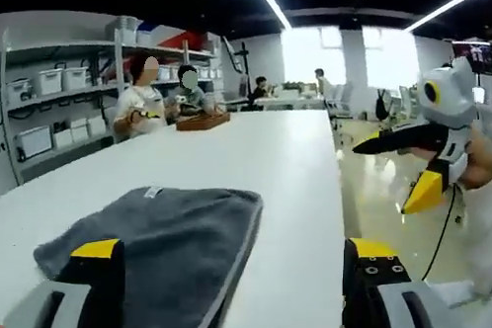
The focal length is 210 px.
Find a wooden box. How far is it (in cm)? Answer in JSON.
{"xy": [202, 122], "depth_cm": 127.8}
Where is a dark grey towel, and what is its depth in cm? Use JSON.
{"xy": [189, 239], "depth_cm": 29.2}
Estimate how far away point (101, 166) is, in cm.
76.7
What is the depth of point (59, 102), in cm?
197.1
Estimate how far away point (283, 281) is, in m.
0.22
